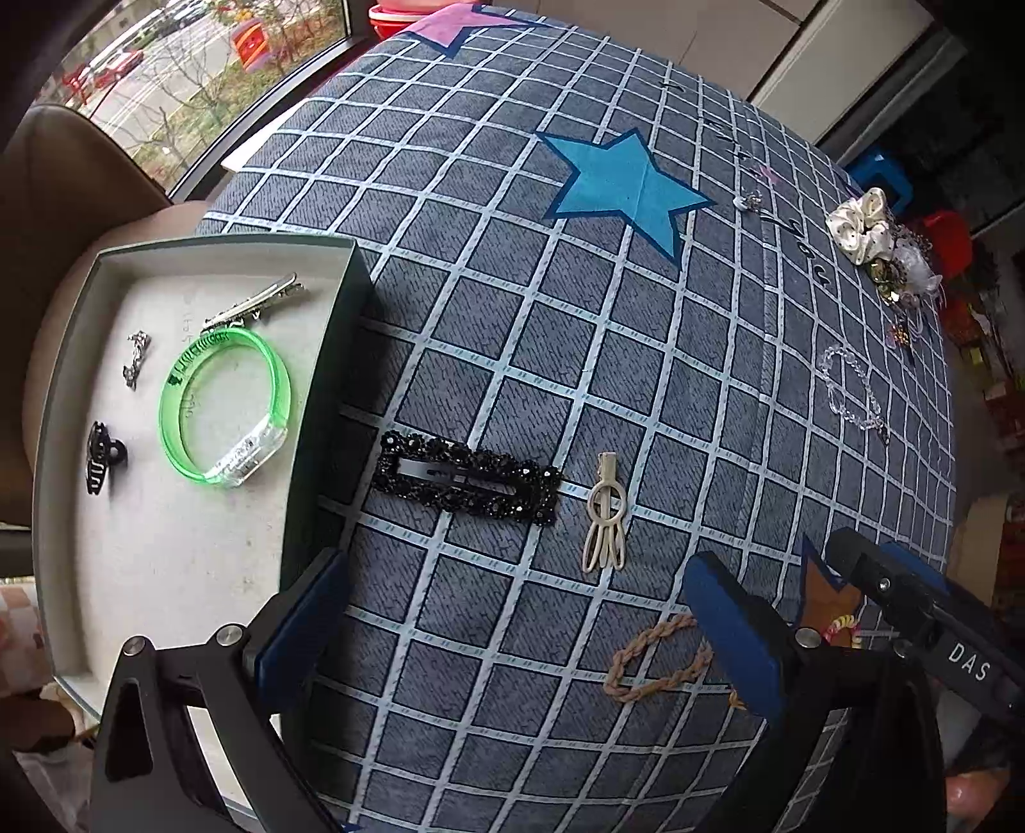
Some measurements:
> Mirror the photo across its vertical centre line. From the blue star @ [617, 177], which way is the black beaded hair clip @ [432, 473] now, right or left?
right
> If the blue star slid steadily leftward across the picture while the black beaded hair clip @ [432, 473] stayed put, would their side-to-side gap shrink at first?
yes
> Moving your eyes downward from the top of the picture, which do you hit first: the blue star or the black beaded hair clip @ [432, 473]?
the blue star
